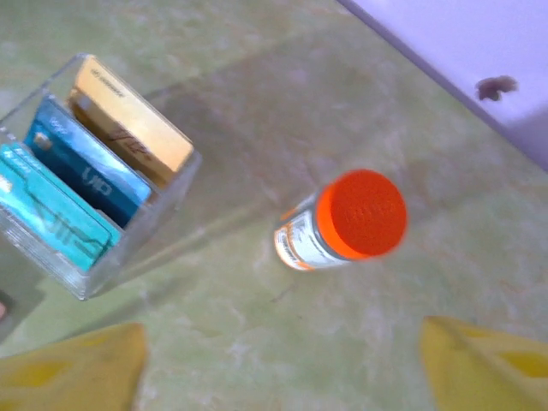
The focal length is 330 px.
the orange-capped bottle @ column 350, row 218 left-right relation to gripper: right
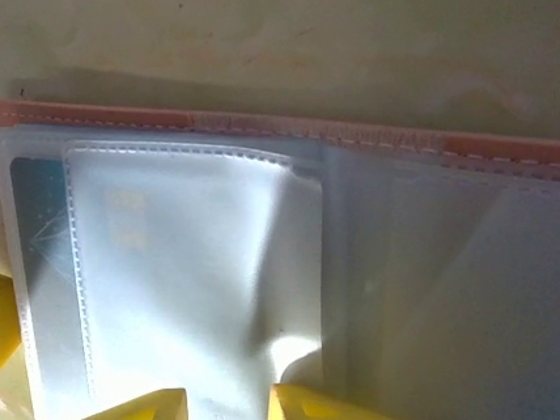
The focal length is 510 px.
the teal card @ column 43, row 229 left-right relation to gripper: left
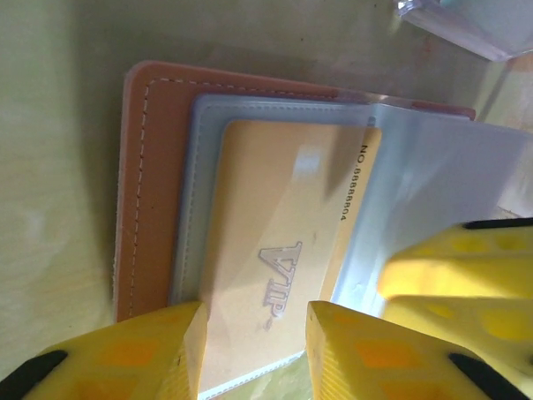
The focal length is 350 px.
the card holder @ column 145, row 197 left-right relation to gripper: left
